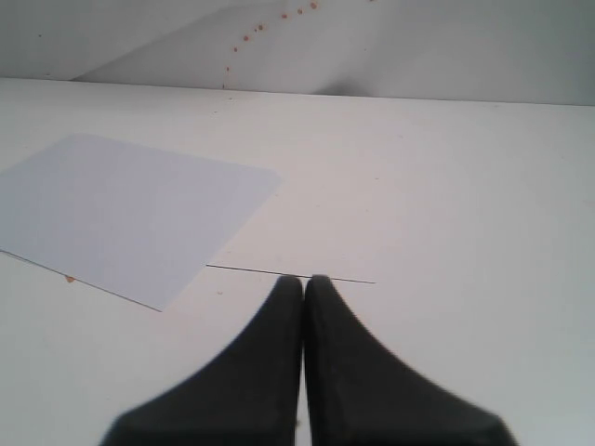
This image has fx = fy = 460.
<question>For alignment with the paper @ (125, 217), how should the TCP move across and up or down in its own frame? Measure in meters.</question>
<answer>It's 0.163 m to the left and 0.094 m down in the gripper's frame.</answer>
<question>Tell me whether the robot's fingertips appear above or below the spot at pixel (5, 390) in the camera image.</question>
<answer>The robot's fingertips appear above the spot at pixel (5, 390) in the camera image.</answer>
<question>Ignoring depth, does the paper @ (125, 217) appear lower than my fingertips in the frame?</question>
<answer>No.</answer>
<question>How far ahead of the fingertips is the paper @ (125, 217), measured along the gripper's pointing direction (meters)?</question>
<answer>0.312 m forward.</answer>
